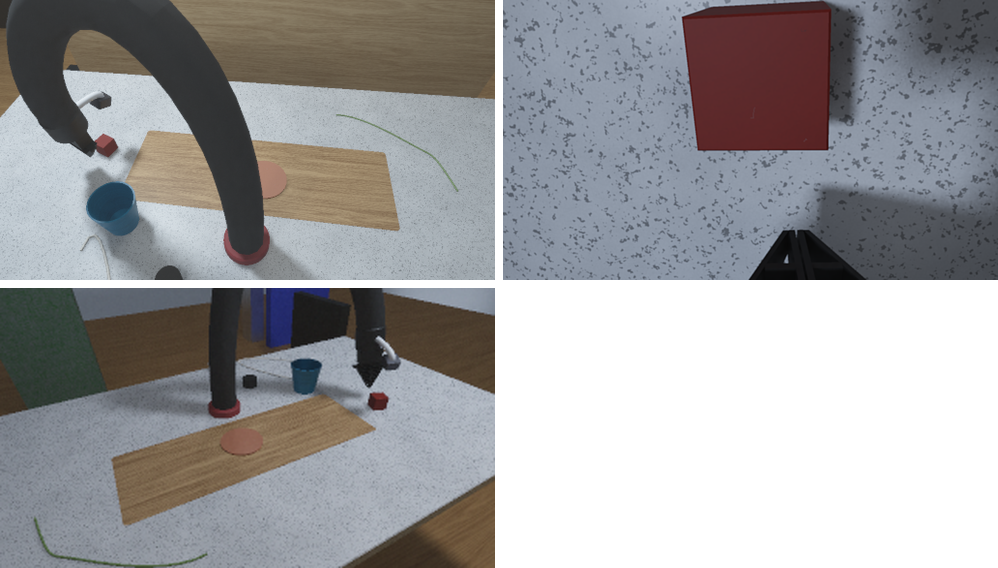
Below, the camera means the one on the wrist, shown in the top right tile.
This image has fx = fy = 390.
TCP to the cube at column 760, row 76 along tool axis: 0.3 in.
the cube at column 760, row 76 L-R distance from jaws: 0.4 in to the left.
